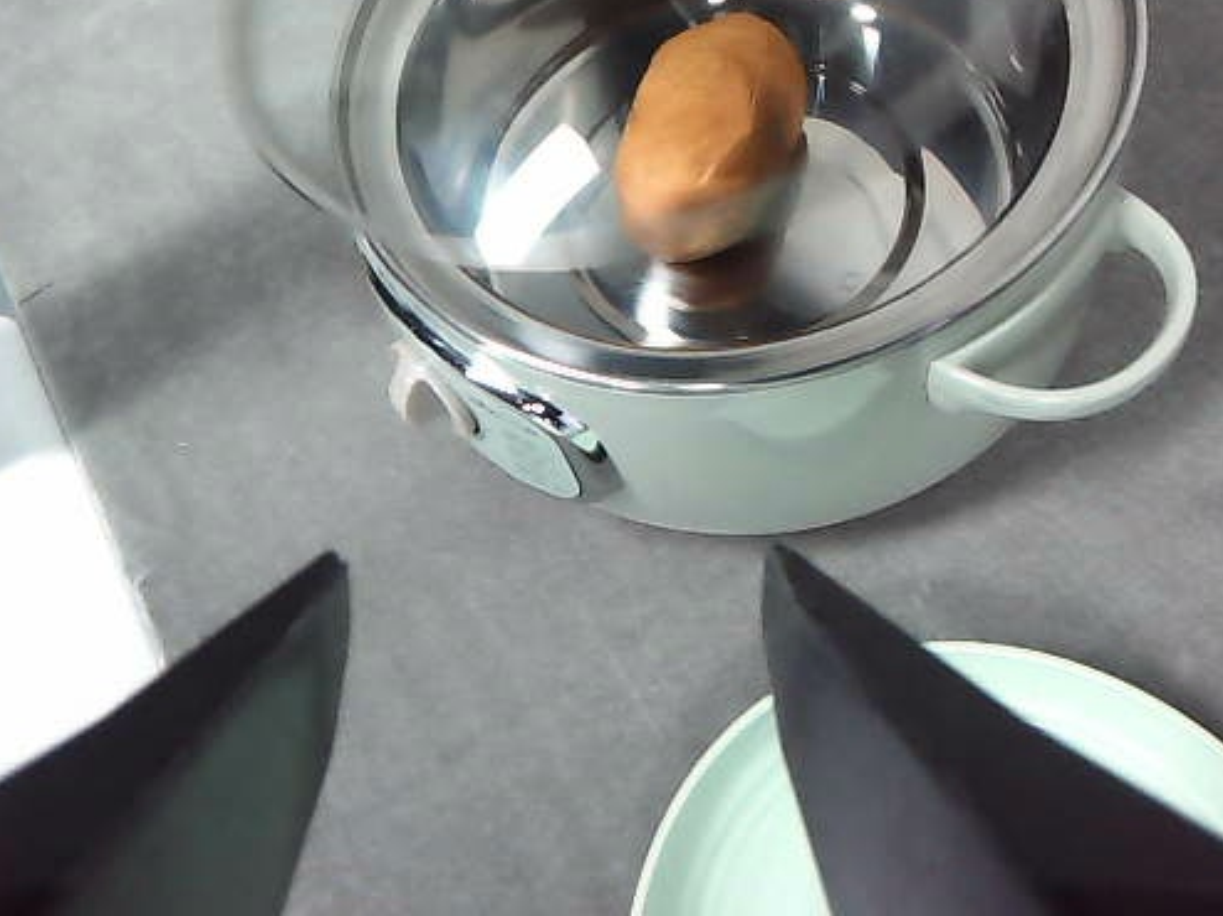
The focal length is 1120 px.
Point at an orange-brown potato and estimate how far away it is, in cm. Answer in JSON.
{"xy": [709, 147], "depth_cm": 35.9}
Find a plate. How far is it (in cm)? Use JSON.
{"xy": [731, 852], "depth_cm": 34.7}
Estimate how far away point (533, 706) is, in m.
0.39
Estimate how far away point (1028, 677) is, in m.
0.34
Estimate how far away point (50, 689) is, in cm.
43.4
